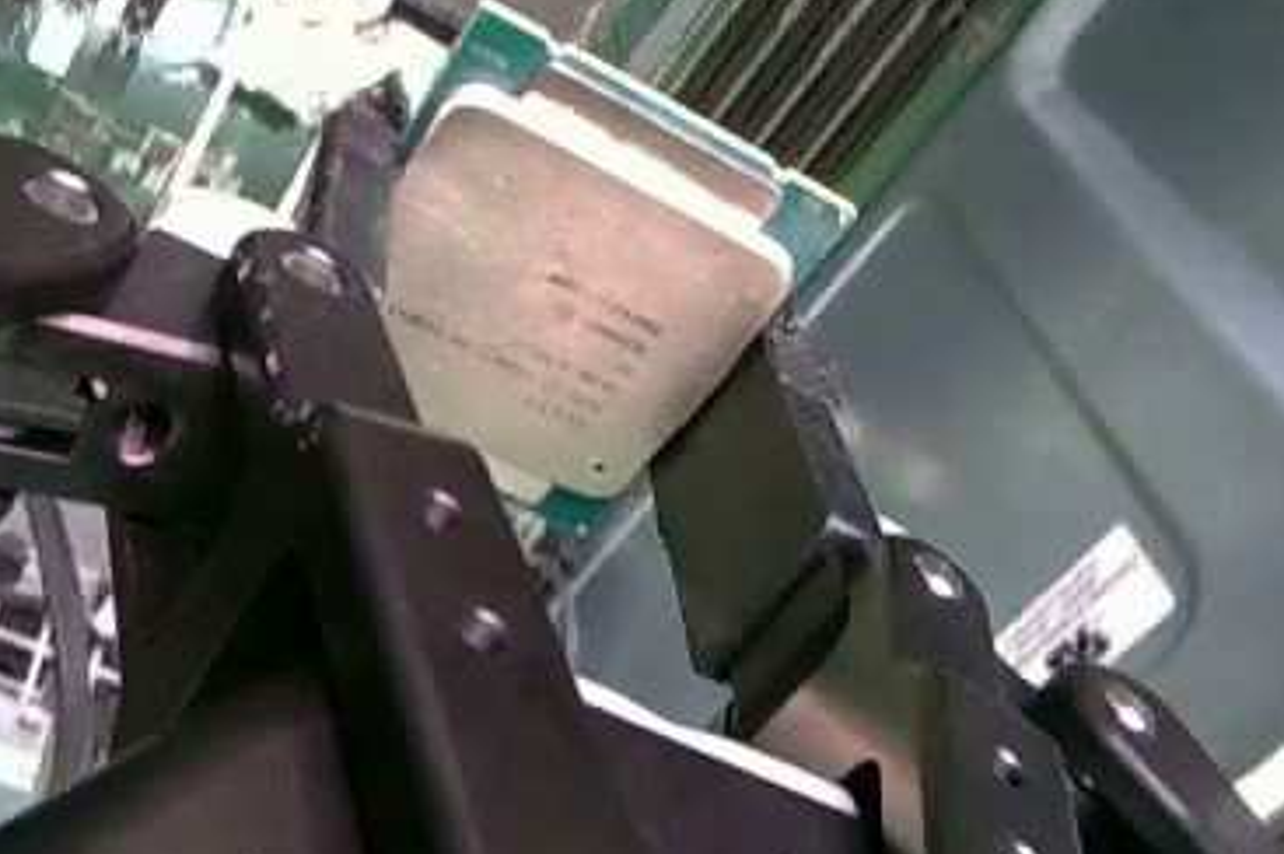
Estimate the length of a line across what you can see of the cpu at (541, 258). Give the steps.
Physical size ≈ 4.2 cm
Edges: (397, 176), (728, 366)
Size in the image = √((728 - 397)² + (366 - 176)²) = 382 px
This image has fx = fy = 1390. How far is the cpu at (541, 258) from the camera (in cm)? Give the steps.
Depth = focal length · physical size / size in the image = 1390 · 4.2 / 382 = 15.3 cm
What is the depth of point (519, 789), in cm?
6.9
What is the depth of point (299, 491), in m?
0.090
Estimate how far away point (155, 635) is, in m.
0.106
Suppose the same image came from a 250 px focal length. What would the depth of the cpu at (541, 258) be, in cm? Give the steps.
Depth = focal length · physical size / size in the image = 250 · 4.2 / 382 = 2.7 cm
